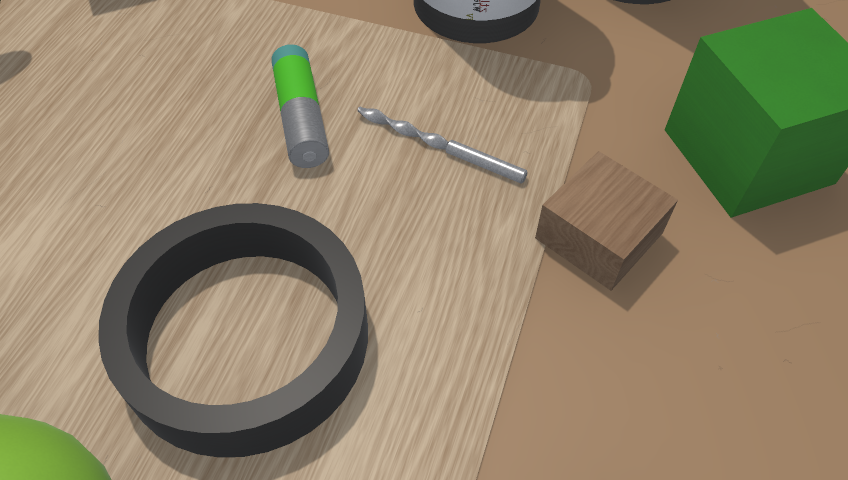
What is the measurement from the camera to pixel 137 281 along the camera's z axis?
278 mm

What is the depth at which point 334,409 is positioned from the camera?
273 millimetres

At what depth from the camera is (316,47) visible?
1.275 feet

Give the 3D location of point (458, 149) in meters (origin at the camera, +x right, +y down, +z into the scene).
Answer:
(0.016, -0.041, 0.341)

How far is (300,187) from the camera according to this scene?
1.099ft

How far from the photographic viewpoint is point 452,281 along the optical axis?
30.7 cm

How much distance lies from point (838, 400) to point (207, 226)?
249 mm

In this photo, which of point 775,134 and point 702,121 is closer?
point 775,134

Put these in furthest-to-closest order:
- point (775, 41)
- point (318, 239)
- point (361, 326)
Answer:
point (775, 41) → point (318, 239) → point (361, 326)

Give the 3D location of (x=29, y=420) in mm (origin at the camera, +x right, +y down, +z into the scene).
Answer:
(-116, 53, 219)

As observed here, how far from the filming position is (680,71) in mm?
382

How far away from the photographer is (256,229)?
29.7 cm

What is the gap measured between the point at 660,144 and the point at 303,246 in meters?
0.18

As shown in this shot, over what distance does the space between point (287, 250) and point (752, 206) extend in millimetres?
202

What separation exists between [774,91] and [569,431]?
0.15 meters

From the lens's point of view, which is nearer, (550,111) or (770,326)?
(770,326)

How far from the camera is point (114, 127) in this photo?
0.35 m
